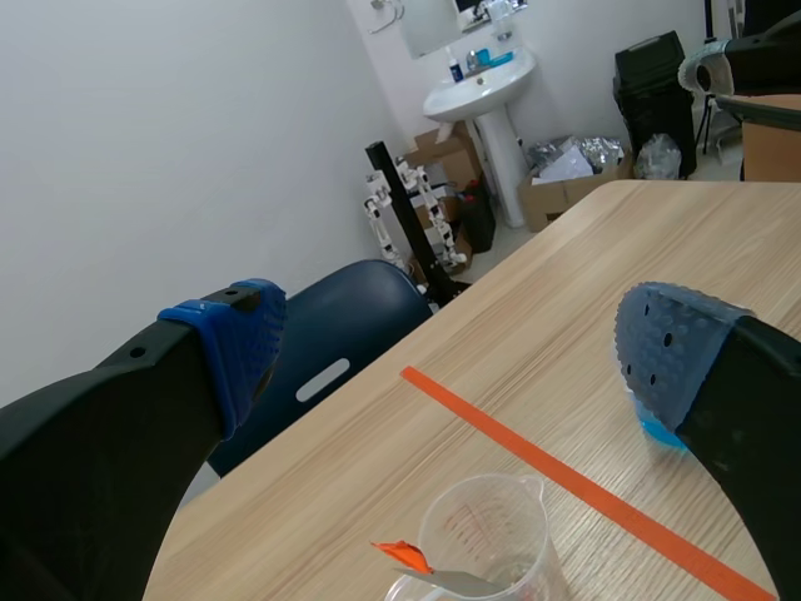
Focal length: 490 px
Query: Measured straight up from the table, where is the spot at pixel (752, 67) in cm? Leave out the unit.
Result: 30.5
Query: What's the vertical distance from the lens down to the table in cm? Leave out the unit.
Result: 38.6
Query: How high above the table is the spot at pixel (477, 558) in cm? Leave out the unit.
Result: 1.8
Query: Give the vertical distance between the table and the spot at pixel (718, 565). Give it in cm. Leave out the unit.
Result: 0.0
